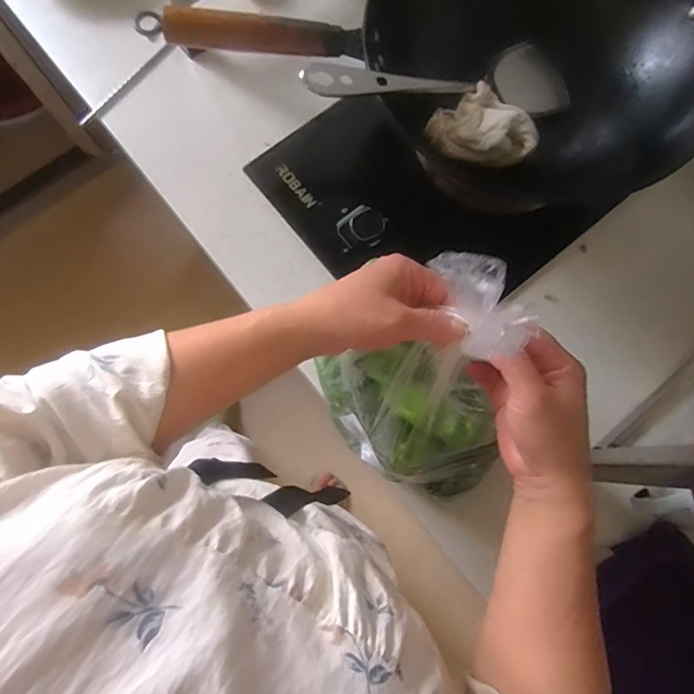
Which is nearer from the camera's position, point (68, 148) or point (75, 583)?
point (75, 583)

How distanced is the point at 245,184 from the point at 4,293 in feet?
3.835

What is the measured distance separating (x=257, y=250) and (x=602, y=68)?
0.425 meters

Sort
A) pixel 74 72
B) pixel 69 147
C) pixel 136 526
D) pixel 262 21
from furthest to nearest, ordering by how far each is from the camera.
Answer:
pixel 69 147 > pixel 74 72 > pixel 262 21 > pixel 136 526

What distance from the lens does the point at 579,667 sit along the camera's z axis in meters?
0.306

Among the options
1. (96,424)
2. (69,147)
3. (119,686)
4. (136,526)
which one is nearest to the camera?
(119,686)

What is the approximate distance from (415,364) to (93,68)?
58.9 cm

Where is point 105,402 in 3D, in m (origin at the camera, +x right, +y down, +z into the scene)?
(-0.143, 0.033, 0.309)

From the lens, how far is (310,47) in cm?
48.5

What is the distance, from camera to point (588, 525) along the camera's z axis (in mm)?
316

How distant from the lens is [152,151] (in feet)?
2.029

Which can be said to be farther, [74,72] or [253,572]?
[74,72]

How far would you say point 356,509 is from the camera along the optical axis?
4.198 feet

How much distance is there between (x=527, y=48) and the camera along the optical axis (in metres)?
0.574

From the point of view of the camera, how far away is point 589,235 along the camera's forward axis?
599 mm

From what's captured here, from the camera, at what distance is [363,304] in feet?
1.092

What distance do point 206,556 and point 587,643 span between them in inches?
9.20

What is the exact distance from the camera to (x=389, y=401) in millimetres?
413

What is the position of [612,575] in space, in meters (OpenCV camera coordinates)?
(0.262, 0.226, 0.512)

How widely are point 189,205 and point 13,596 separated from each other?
19.25 inches

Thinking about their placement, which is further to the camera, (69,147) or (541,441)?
(69,147)

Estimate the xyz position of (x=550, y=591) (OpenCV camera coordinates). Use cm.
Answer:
(12.2, 14.7, 31.1)

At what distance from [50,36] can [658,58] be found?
71.8cm
